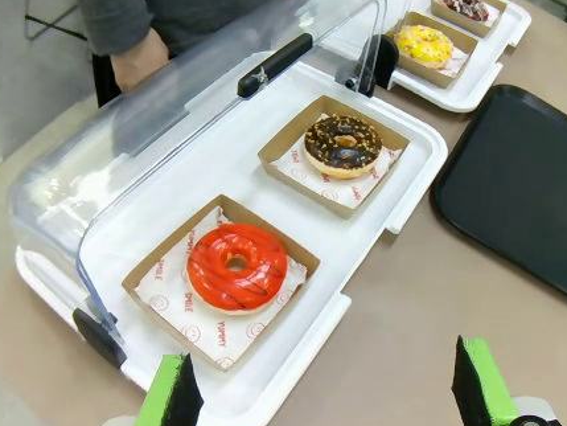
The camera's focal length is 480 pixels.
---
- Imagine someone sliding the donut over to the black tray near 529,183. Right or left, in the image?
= right
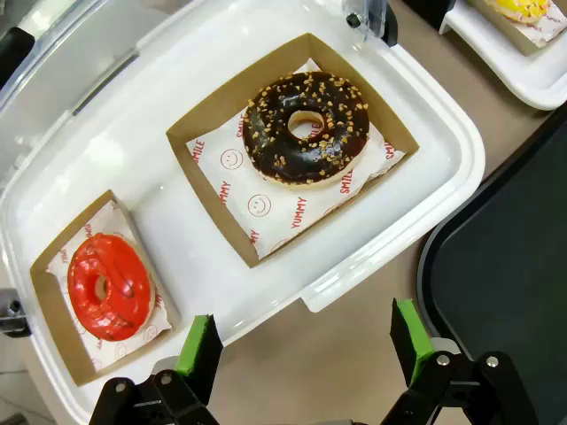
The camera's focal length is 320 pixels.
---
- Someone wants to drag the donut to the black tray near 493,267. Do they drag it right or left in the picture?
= right
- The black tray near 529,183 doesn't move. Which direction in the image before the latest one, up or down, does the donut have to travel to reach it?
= up
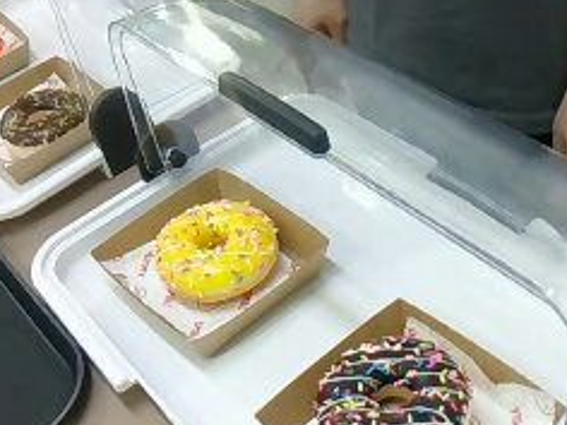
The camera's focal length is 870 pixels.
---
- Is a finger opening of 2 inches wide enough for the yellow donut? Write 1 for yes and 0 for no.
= 0
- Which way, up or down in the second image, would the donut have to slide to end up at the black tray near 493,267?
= down
